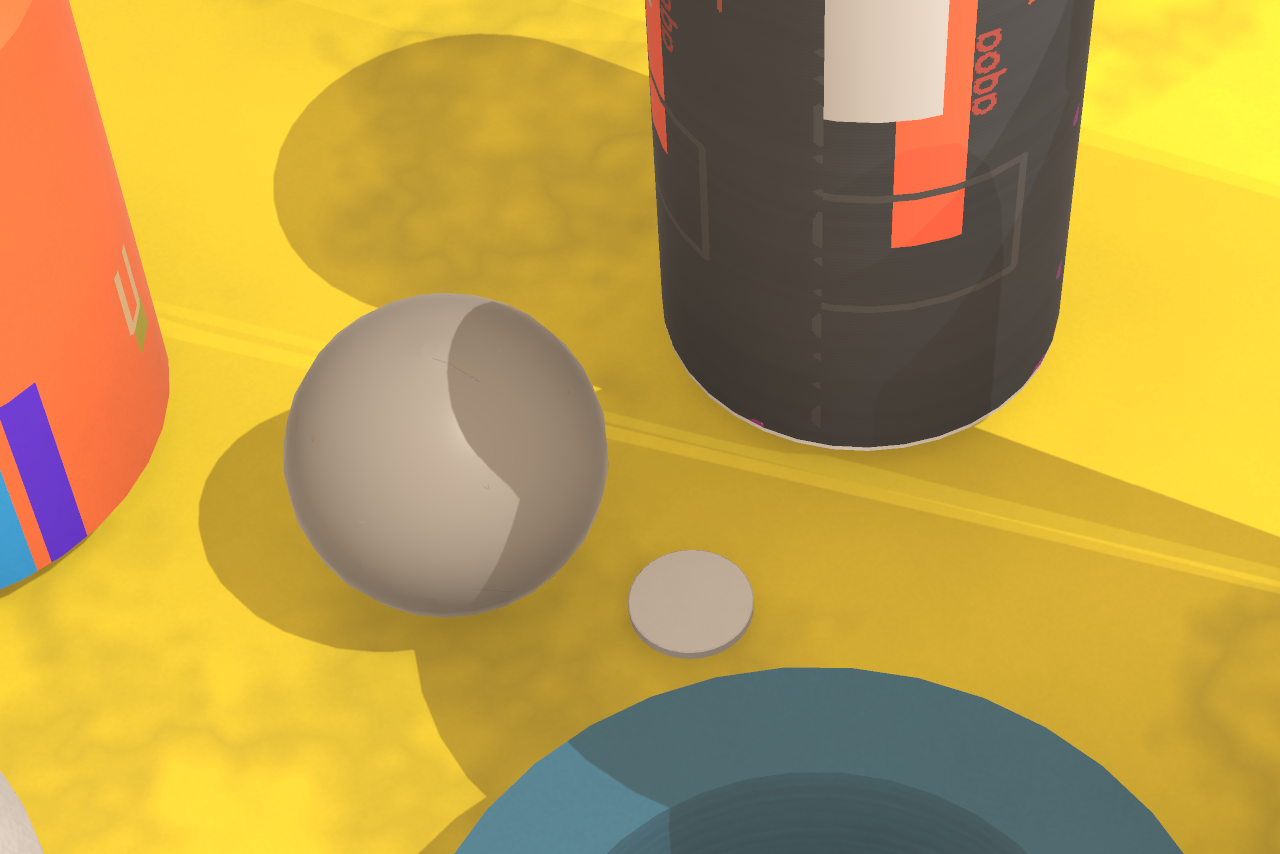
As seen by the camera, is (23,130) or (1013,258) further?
(1013,258)

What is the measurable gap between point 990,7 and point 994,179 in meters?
0.035

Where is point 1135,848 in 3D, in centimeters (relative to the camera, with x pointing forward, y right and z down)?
(36.9, 6.7, 5.7)

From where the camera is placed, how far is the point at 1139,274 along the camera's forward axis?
465mm

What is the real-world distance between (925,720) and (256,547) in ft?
0.382

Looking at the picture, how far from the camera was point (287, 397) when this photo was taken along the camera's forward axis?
1.497 ft

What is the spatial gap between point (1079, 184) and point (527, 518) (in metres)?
0.135

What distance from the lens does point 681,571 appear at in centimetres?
42.8

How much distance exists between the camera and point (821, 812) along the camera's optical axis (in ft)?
1.270

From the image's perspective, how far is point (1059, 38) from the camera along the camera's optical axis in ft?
1.263

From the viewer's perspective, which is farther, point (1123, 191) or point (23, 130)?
point (1123, 191)

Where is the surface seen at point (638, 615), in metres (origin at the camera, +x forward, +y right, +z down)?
(0.423, 0.000, 0.029)

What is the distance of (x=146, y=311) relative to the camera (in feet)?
1.424

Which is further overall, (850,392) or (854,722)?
(850,392)

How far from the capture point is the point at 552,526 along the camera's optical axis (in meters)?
0.401

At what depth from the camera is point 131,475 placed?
43.7 cm

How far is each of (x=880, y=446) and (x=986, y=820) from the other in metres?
0.083
